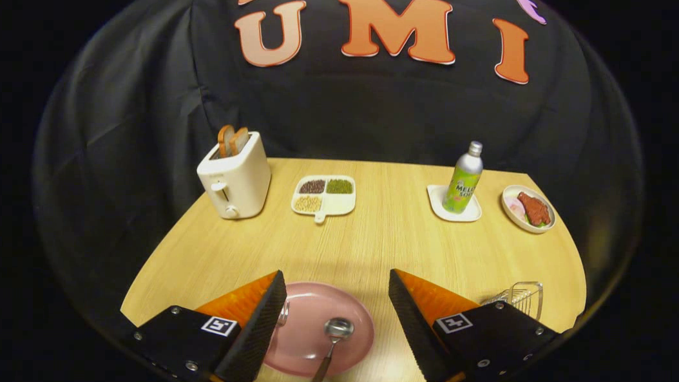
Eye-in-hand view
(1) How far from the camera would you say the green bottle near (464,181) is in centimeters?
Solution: 40.5 centimetres
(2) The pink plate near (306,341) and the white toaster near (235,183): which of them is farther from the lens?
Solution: The white toaster
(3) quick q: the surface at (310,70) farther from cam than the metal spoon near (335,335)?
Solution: Yes
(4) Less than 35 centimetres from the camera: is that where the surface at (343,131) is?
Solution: No
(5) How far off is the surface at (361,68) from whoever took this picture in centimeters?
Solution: 55.2 centimetres
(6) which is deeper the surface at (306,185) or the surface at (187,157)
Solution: The surface at (187,157)
